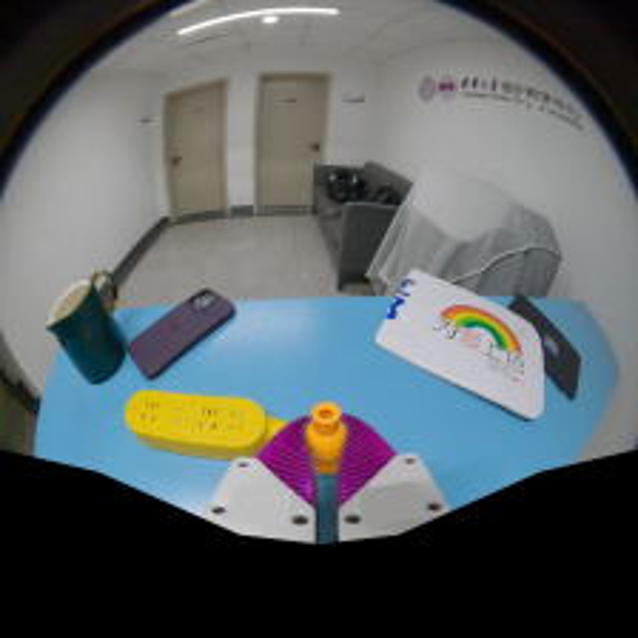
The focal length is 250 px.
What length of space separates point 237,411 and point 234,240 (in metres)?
2.52

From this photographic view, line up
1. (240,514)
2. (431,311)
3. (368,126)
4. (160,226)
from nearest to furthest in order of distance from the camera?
1. (240,514)
2. (431,311)
3. (368,126)
4. (160,226)

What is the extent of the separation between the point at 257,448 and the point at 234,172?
3.32 meters

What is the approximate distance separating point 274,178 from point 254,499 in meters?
3.44

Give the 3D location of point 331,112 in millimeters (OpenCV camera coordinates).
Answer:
(154, -2572, 2298)

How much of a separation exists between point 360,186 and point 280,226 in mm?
1025

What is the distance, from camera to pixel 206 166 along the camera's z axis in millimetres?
2579

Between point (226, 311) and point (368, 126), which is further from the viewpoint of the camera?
point (368, 126)

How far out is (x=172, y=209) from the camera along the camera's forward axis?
107.57 inches

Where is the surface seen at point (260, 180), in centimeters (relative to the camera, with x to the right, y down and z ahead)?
(-77.4, -180.8, 286.0)

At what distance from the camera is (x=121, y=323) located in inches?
12.14

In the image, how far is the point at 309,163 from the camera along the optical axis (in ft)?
9.24

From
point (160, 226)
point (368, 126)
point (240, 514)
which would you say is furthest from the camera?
point (160, 226)

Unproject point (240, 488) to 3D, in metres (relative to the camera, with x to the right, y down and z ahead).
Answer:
(-0.030, 0.065, 0.075)

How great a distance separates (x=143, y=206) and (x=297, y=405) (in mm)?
3290

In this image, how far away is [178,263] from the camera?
6.769ft

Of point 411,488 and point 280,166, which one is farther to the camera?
point 280,166

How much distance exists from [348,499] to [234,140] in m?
3.40

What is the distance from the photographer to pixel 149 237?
239.3cm

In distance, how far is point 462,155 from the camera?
121.8 centimetres

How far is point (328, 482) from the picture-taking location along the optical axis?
19.1 centimetres

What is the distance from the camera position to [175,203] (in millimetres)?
2770

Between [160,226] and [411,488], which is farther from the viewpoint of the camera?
[160,226]
